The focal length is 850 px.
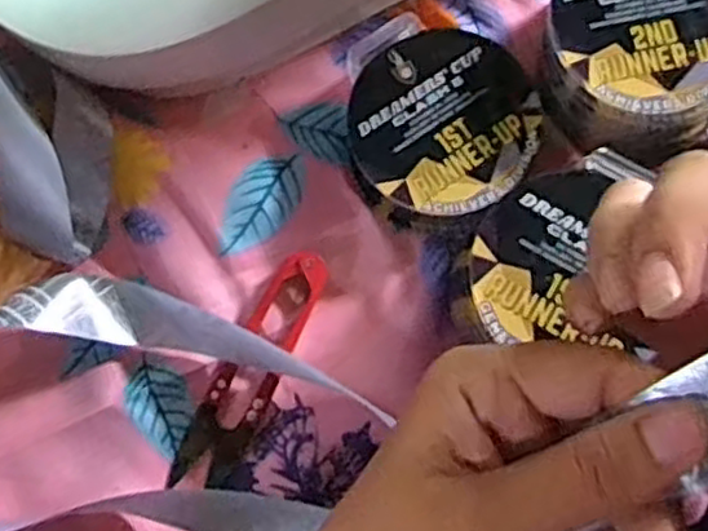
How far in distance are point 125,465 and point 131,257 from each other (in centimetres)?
8.1

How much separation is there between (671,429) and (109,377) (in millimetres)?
216

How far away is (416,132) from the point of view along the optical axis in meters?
0.331

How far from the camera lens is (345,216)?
13.71 inches

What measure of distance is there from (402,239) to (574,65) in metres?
0.095

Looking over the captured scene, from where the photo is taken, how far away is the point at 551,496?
19.5cm

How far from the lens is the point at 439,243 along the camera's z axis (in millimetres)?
347

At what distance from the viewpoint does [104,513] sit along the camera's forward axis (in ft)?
1.045

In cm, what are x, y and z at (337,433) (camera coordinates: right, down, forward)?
(-0.6, 6.3, 32.3)

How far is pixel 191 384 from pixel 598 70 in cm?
19.6

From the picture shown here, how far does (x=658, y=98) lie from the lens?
315 millimetres

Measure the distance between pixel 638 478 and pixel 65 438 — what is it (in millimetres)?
224

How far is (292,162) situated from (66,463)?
0.146 metres

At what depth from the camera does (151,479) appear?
1.064 feet

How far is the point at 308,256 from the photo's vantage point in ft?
1.115

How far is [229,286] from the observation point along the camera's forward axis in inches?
13.40

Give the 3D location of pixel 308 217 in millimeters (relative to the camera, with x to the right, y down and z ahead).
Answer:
(-19, -20, 347)

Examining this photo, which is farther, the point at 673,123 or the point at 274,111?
the point at 274,111

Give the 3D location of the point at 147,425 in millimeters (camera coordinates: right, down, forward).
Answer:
(-79, 61, 328)
